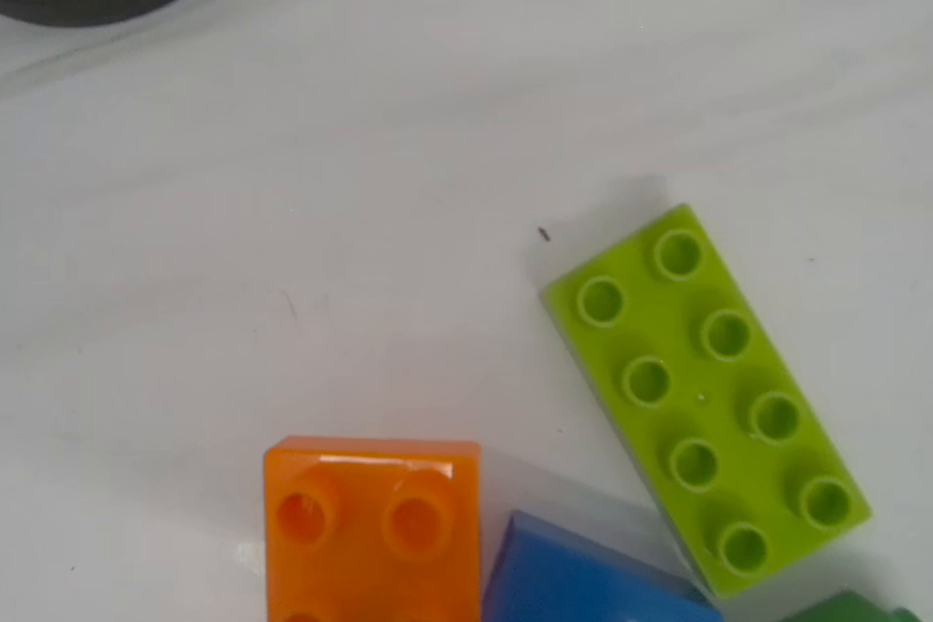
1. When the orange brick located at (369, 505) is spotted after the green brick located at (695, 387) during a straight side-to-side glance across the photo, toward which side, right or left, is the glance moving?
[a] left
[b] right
[a]
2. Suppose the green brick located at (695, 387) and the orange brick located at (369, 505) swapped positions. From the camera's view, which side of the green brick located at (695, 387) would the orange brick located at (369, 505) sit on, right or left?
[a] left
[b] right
[b]
